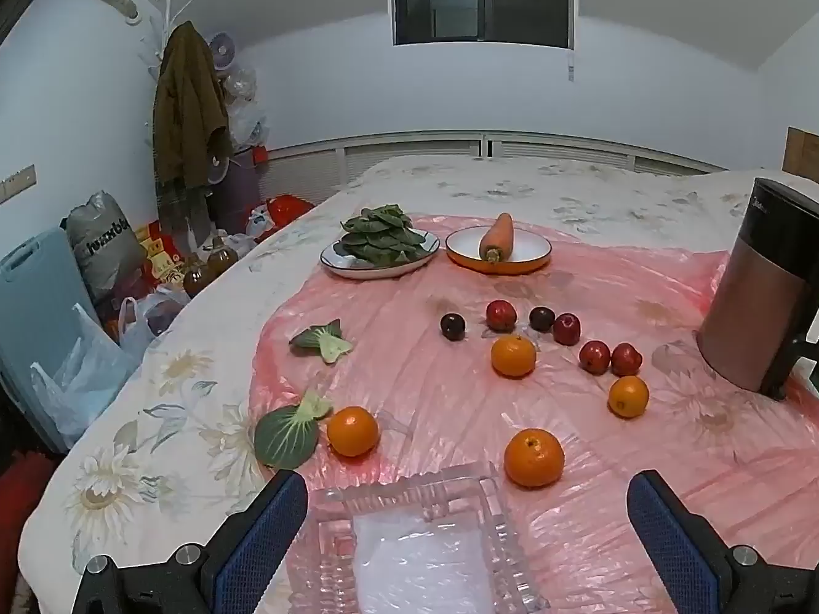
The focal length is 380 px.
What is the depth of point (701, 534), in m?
0.068
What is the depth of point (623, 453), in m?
0.283
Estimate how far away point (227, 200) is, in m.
1.629
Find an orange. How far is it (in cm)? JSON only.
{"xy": [532, 458], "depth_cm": 26.1}
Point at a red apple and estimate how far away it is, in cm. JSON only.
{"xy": [628, 360], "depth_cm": 35.4}
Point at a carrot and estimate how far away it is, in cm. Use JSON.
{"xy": [498, 241], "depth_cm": 53.0}
